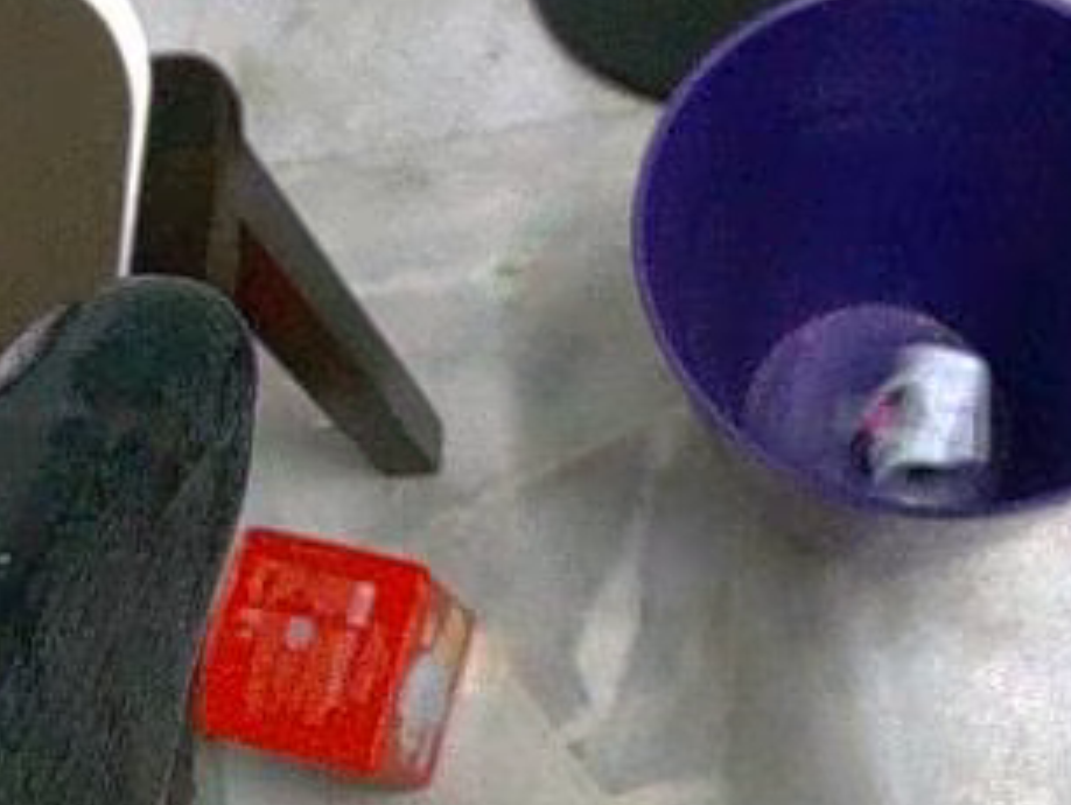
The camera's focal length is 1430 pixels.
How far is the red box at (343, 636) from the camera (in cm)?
70.9
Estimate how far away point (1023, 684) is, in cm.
81.5
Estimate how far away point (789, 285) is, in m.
0.858
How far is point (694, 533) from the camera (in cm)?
86.3
